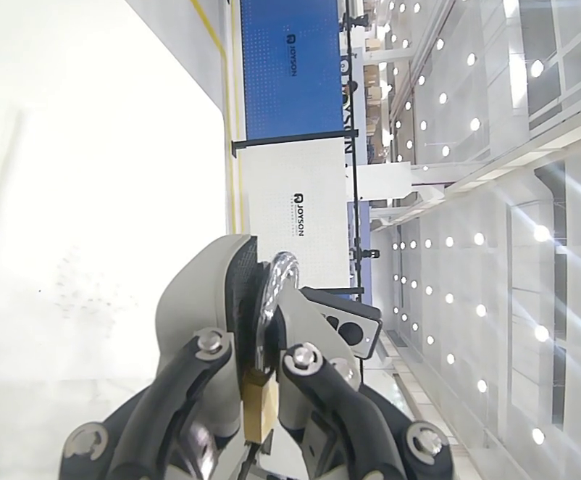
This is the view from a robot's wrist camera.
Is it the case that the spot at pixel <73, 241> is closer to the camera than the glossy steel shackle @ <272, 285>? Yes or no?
no
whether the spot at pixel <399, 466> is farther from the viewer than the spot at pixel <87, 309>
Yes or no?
no
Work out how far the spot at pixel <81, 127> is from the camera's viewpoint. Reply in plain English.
I'd say 31.5 centimeters.
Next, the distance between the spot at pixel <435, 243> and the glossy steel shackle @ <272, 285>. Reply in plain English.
I get 704.9 centimeters.
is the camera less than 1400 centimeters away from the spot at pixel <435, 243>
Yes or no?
yes
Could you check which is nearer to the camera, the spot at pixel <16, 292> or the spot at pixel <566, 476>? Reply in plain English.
the spot at pixel <16, 292>
